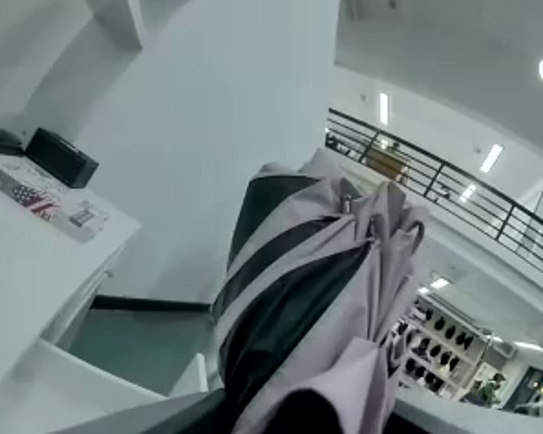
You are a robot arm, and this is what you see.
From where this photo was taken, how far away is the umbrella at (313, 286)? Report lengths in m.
0.093
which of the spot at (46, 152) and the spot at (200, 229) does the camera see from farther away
spot at (200, 229)
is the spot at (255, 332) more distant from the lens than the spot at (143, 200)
no
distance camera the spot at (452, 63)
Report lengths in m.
4.145
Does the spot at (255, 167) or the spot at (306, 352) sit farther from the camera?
spot at (255, 167)
